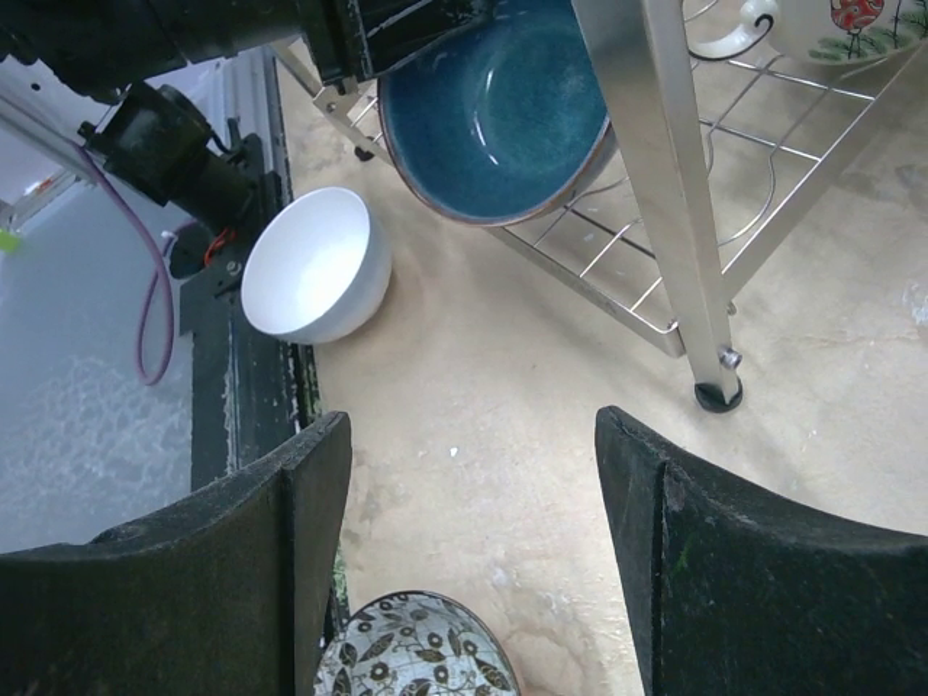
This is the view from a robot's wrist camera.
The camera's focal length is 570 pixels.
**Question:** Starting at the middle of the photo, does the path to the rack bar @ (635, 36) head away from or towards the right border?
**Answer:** towards

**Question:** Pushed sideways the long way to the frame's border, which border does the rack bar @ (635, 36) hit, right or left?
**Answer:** left

